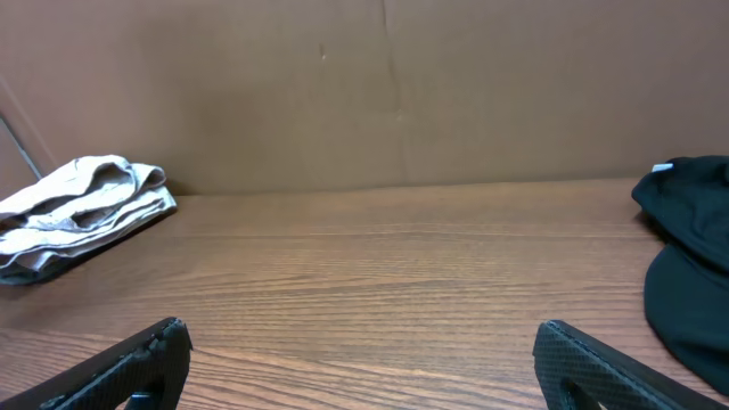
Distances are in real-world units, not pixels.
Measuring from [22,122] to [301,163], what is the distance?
0.640 m

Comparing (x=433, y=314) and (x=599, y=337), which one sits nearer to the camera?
(x=599, y=337)

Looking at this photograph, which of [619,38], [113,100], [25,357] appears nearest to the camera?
[25,357]

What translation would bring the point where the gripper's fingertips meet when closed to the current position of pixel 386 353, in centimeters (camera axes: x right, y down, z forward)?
(2.3, 9.7, 23.0)

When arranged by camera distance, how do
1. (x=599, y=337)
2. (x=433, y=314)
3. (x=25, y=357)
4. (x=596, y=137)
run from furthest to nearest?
(x=596, y=137)
(x=25, y=357)
(x=433, y=314)
(x=599, y=337)

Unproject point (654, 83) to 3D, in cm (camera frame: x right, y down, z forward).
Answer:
(39.0, -15.9, 48.6)

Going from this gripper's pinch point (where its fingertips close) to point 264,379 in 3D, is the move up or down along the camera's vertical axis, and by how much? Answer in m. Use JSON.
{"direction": "down", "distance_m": 0.118}

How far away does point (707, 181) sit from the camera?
43.9 centimetres

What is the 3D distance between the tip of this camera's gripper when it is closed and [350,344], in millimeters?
265

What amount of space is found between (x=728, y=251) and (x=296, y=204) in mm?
550

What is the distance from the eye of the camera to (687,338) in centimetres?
28.0

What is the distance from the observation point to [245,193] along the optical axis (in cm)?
73.8

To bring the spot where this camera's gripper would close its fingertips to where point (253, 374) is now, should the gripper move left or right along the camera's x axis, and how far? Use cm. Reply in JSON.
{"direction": "left", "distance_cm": 9.6}

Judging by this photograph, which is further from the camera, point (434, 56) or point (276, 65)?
point (276, 65)

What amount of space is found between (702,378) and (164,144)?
2.682 feet

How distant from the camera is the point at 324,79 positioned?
0.577m

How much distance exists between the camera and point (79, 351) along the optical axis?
389mm

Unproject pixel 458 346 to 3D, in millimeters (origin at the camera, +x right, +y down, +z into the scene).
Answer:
(84, 124, 319)

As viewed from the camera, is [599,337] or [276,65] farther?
[276,65]

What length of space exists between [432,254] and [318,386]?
21.0 centimetres

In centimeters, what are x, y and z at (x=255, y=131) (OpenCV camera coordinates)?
(-18.8, -12.8, 65.7)

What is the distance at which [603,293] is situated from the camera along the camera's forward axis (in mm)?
348

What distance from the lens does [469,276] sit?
401mm

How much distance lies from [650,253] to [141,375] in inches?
18.50

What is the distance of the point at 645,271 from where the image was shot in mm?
363

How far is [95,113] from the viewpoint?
2.381 ft

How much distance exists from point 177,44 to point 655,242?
0.726 meters
